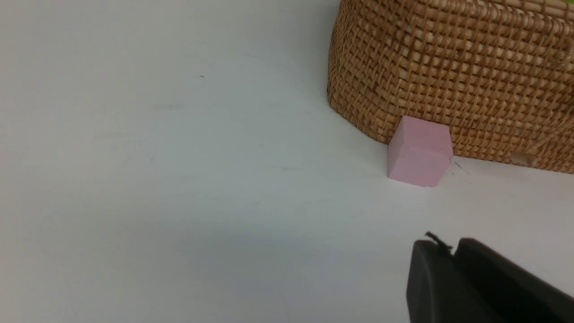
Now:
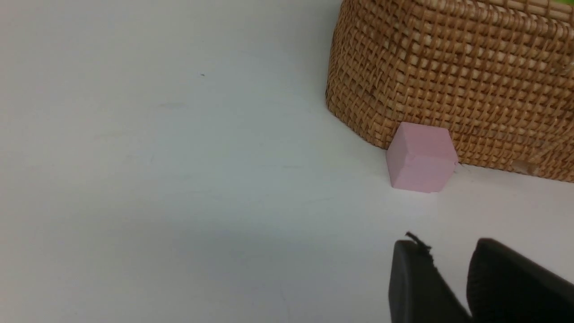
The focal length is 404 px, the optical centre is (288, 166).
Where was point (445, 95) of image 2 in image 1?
[446, 90]
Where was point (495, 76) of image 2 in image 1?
[494, 71]
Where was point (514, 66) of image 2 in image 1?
[512, 61]
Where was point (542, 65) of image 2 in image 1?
[539, 60]
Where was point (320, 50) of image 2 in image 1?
[319, 48]
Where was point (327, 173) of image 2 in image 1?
[333, 168]
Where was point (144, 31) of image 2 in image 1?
[145, 31]
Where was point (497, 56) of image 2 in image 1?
[496, 52]
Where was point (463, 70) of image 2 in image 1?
[464, 65]
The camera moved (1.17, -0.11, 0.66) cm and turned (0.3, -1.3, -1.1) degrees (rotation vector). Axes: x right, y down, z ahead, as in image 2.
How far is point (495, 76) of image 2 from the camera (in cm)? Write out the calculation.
In image 1: (494, 71)
Lens distortion: small
Corrected for the turn = (494, 71) rotated by (-0.3, 1.3, 1.1) degrees = (507, 76)
Shift in x = 507 - 495 = 12 px
Pixels from centre = 507 - 288 = 219 px
Depth = (focal length * move right - pixels from centre * move ahead) / shift = (404 * 1.17 - 219 * 0.66) / 12 = (472.68 - 144.54) / 12 = 328.14 / 12 = 27.3 cm
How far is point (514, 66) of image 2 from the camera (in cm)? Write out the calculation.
In image 1: (512, 61)
Lens distortion: small
Corrected for the turn = (512, 61) rotated by (-0.3, 1.3, 1.1) degrees = (526, 66)
Shift in x = 526 - 514 = 12 px
Pixels from centre = 526 - 288 = 238 px
Depth = (focal length * move right - pixels from centre * move ahead) / shift = (404 * 1.17 - 238 * 0.66) / 12 = (472.68 - 157.08) / 12 = 315.6 / 12 = 26.3 cm
